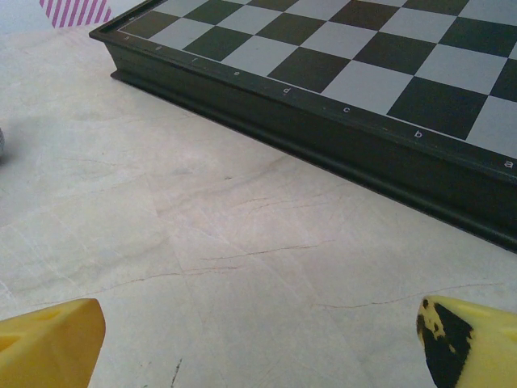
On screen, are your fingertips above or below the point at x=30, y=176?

Below.

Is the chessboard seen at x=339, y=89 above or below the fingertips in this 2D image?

Above.

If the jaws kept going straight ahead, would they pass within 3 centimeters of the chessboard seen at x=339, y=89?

No.

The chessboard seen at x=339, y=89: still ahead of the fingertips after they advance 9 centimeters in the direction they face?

Yes.

